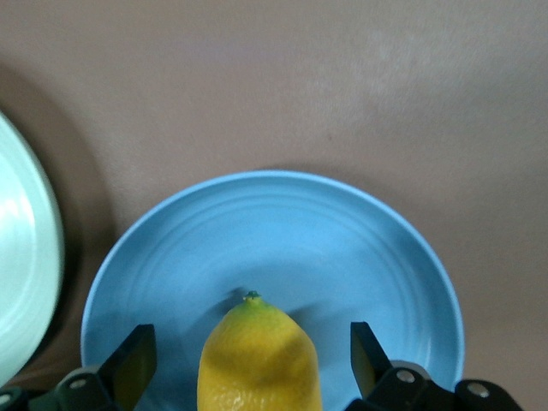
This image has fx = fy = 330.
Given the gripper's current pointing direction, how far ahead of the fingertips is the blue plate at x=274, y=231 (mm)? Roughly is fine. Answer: 16 millimeters
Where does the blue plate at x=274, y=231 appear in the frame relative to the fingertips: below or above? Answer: above
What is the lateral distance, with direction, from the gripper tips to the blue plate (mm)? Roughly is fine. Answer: right: 10 millimeters
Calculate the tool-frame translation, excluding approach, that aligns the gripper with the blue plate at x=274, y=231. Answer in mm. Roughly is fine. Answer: right: 10 millimeters / up: 45 millimeters
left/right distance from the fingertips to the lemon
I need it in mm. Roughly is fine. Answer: right: 2 millimeters
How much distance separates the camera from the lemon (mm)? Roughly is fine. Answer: 141 millimeters
